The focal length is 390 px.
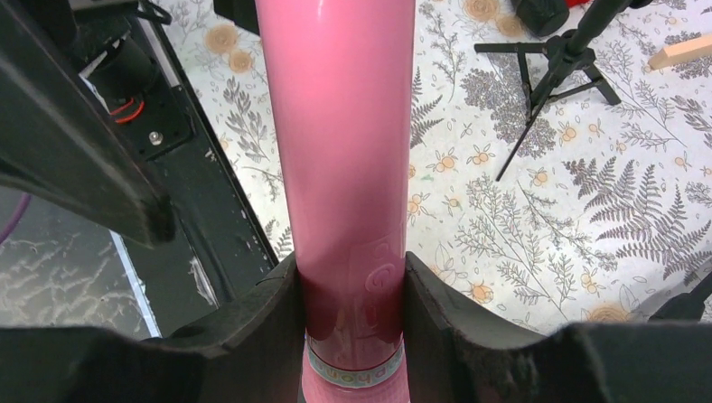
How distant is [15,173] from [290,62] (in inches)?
2.13

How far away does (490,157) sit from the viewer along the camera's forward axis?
0.400m

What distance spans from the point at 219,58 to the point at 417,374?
0.442 metres

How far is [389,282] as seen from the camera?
4.29 inches

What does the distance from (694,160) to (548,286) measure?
0.669 ft

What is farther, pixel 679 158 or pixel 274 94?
pixel 679 158

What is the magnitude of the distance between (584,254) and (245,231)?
0.328 metres

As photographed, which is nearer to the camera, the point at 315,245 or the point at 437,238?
the point at 315,245

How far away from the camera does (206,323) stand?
0.079 metres

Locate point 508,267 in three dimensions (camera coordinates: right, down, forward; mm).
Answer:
(144, 62, 368)

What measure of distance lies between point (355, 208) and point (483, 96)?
1.228 feet

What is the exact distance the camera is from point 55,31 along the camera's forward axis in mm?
111

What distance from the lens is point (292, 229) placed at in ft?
0.349

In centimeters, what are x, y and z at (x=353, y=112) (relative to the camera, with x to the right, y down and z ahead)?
(0.0, -1.8, 8.0)

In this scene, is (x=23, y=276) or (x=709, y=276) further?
(x=23, y=276)

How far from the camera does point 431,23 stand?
45.0 centimetres

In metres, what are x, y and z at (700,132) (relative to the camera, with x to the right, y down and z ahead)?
(0.354, -0.071, 0.398)

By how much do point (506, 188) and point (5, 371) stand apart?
402 millimetres

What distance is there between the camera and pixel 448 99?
42.2 centimetres

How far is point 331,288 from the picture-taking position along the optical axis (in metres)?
0.106

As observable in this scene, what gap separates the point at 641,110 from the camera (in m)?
0.408

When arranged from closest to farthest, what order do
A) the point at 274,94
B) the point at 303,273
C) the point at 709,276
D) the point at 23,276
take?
1. the point at 274,94
2. the point at 303,273
3. the point at 709,276
4. the point at 23,276

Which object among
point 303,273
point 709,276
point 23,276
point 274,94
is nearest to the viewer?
point 274,94
